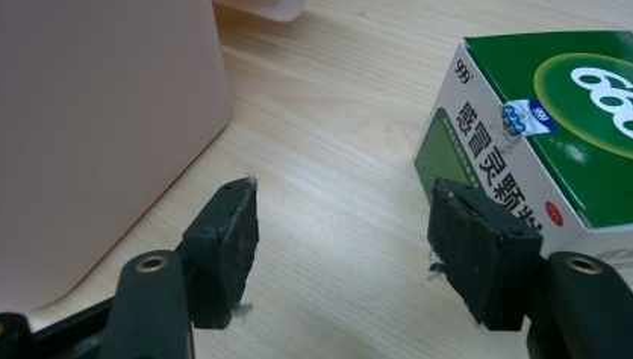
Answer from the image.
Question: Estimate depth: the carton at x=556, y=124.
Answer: about 10.3 centimetres

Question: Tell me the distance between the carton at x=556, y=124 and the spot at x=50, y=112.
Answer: about 16.5 centimetres

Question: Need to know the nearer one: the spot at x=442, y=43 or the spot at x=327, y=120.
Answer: the spot at x=327, y=120

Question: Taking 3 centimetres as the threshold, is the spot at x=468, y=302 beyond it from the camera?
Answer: yes

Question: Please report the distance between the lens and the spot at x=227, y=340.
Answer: about 13.4 centimetres

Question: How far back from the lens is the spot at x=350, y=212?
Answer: about 17.0 centimetres

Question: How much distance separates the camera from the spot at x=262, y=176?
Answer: about 18.2 centimetres

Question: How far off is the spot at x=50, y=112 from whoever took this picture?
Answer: about 10.8 centimetres

